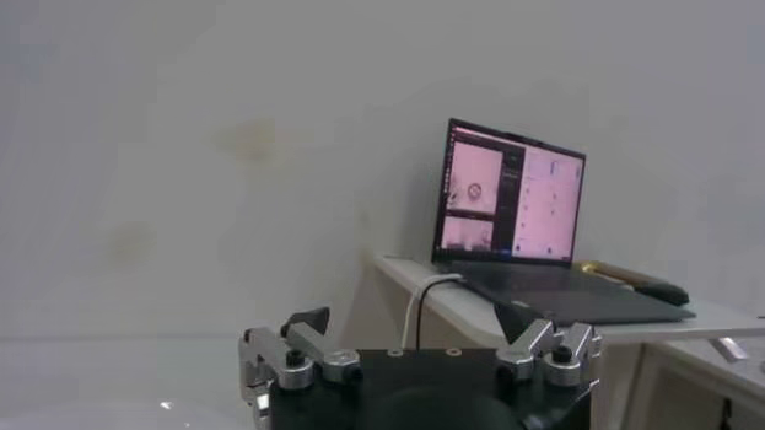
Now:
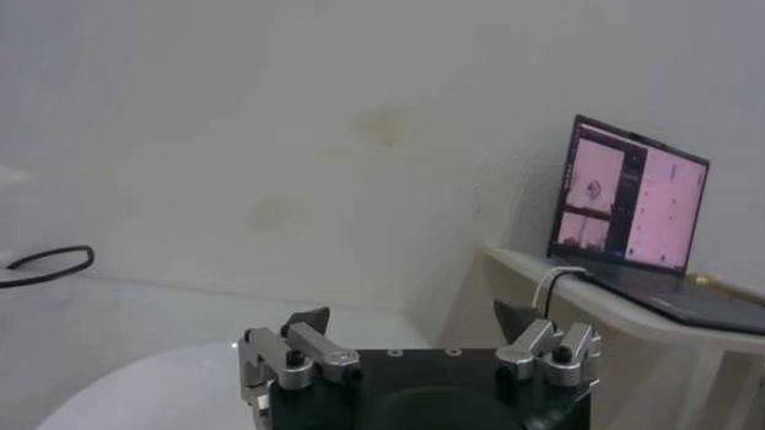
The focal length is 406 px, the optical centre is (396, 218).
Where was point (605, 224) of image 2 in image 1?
[489, 224]
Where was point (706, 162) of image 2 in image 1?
[583, 156]
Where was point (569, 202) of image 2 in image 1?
[450, 206]
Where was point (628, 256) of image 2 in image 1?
[514, 252]
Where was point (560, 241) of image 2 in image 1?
[444, 245]
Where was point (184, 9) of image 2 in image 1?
out of view
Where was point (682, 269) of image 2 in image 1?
[568, 260]
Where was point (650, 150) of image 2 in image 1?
[527, 148]
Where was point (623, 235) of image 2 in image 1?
[508, 233]
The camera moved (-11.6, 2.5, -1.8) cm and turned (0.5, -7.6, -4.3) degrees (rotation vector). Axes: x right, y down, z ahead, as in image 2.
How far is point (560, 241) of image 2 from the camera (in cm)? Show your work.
In image 1: (444, 245)
Lens distortion: small
Without the rotation = (444, 245) rotated by (-0.5, 7.6, 4.3) degrees = (497, 255)
Parallax in x = 497 − 560 = -63 px
Pixels from centre = 497 − 396 = 101 px
Depth = (focal length × move right − pixels from centre × move ahead) / parallax = (406 × (-11.6) − 101 × (-1.8)) / (-63) = (-4709.6 − (-181.8)) / (-63) = -4527.8 / (-63) = 71.9 cm
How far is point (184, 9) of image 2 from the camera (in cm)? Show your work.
In image 1: out of view, so can't triangulate
Estimated depth ≈ 58.2 cm
